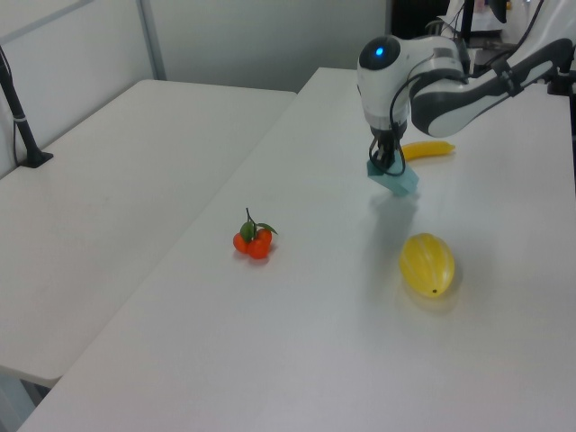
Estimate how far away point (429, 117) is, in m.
0.896
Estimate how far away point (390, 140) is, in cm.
109.8
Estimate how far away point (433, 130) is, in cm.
91.0
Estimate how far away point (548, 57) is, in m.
0.822
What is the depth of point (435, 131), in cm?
91.3
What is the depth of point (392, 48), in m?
0.902
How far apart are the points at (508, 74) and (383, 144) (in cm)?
31.6
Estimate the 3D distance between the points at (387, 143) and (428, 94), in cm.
22.5
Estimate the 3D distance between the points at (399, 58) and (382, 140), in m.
0.229
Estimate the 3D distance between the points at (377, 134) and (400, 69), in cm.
19.4
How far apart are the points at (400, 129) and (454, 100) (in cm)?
20.7
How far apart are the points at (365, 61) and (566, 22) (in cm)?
30.1
